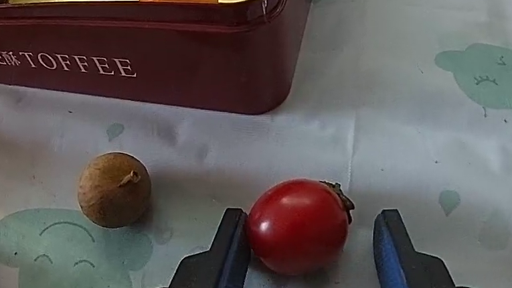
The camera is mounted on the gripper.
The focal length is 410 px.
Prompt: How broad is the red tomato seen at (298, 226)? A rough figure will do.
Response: Around 3 centimeters, I'd say.

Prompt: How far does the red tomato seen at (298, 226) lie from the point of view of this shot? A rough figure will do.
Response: It's 11 centimeters away.

